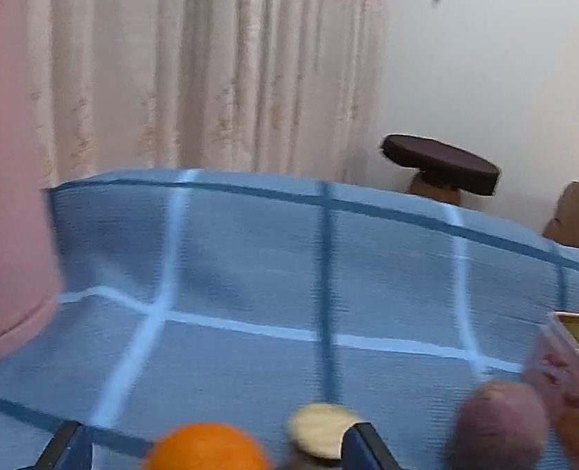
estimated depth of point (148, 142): 111.4 cm
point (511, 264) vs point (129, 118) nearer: Point (511, 264)
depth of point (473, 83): 221.7 cm
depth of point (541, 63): 197.0 cm
